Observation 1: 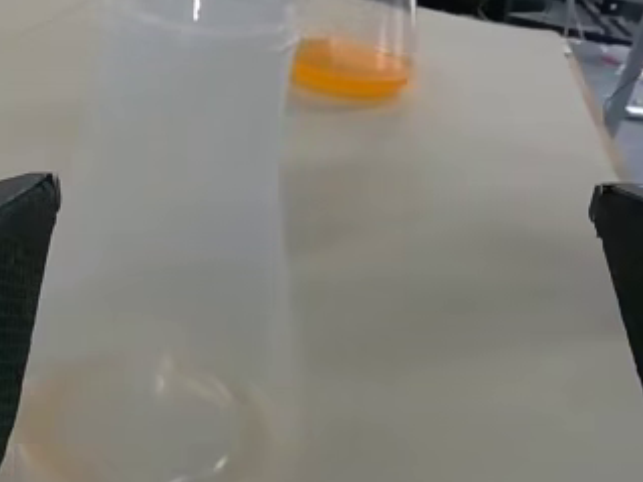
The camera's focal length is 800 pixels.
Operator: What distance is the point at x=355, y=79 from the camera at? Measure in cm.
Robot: Roughly 47.4cm
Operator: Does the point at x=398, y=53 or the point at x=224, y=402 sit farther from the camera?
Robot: The point at x=398, y=53
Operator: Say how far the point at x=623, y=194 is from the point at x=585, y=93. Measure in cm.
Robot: Roughly 52.2cm
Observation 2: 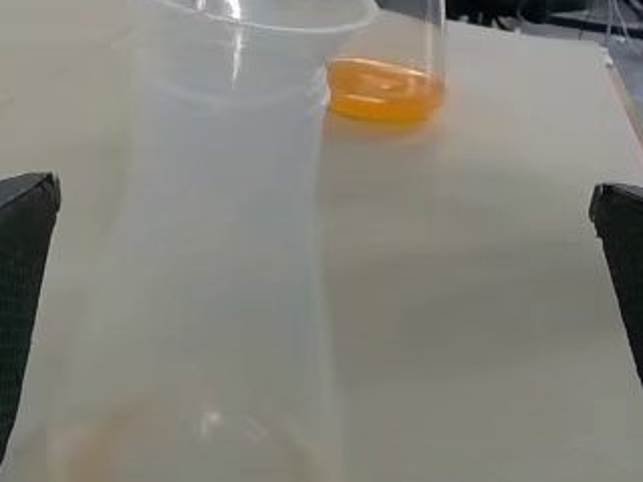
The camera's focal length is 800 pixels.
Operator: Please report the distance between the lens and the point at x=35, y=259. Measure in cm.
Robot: Roughly 9.0cm
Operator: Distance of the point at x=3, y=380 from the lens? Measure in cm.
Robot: Roughly 7.9cm
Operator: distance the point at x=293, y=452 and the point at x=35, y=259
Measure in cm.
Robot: Roughly 16.9cm
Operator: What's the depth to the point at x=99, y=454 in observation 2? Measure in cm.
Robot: Roughly 23.1cm
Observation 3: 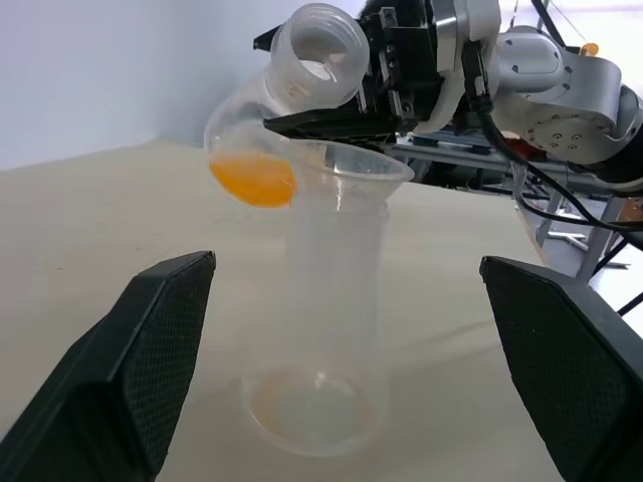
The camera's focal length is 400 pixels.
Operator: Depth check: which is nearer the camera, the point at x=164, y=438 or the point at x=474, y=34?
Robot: The point at x=164, y=438
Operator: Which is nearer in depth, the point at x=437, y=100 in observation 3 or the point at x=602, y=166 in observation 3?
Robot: The point at x=437, y=100 in observation 3
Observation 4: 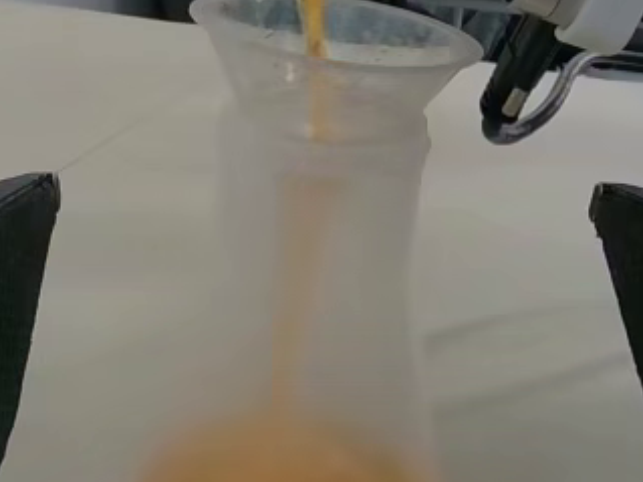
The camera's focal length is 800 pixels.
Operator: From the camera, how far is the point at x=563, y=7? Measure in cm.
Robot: Roughly 17.6cm
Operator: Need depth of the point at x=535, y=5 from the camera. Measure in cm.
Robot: Roughly 18.0cm
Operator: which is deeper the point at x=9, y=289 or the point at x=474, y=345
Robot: The point at x=474, y=345
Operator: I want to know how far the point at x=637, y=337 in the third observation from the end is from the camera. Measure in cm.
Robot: Roughly 9.5cm
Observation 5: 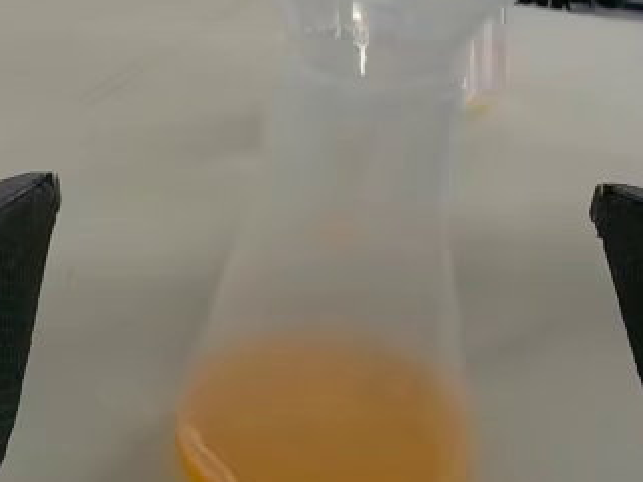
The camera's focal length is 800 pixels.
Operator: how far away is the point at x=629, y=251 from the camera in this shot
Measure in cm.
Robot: Roughly 9.6cm
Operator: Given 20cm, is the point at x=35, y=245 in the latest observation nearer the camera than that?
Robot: Yep
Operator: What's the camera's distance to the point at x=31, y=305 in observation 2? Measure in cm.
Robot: Roughly 9.1cm
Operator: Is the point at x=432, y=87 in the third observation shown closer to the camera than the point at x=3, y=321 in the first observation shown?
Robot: Nope
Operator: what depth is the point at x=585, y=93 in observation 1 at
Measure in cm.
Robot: Roughly 58.5cm
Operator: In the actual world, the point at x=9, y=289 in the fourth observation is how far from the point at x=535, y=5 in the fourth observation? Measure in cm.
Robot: Roughly 14.1cm
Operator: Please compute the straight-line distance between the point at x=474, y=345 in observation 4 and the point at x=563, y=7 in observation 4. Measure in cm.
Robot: Roughly 17.0cm
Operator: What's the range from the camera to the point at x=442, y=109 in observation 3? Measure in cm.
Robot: Roughly 22.8cm
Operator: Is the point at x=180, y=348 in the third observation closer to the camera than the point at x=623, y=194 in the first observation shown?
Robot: Yep
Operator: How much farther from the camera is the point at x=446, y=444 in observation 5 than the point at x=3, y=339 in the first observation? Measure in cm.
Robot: 16.4cm
